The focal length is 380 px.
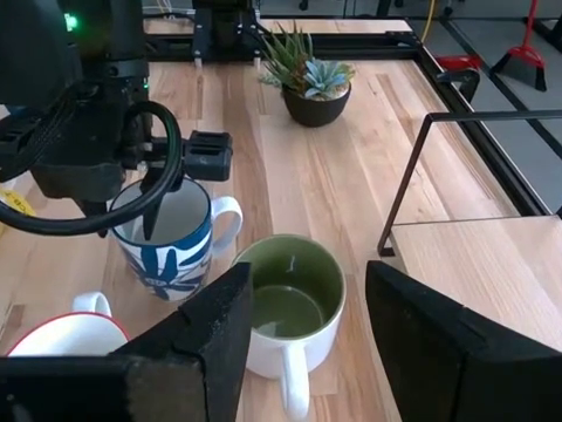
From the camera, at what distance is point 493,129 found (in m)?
2.11

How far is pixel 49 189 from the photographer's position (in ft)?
0.74

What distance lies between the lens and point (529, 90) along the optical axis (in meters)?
2.40

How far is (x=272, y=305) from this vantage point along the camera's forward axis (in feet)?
1.23

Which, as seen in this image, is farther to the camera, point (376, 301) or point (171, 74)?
point (171, 74)

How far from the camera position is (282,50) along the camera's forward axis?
528 mm

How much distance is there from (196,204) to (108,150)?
0.413 ft

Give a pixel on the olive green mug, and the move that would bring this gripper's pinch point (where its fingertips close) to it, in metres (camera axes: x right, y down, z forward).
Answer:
[287, 292], offset (-0.003, 0.063, 0.274)

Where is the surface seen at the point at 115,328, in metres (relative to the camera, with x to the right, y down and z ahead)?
(-0.111, 0.079, 0.250)

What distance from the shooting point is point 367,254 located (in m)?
0.43

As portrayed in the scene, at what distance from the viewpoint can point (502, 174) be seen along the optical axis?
52.3 centimetres

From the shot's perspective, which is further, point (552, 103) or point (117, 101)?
point (552, 103)

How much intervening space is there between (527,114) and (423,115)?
1.053 ft

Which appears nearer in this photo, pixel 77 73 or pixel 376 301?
pixel 376 301

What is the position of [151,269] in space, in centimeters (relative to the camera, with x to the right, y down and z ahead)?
(-10.7, 4.8, 31.0)

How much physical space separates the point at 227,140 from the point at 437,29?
10.419 feet

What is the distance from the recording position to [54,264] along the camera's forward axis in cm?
39.7

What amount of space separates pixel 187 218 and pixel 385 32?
650 millimetres
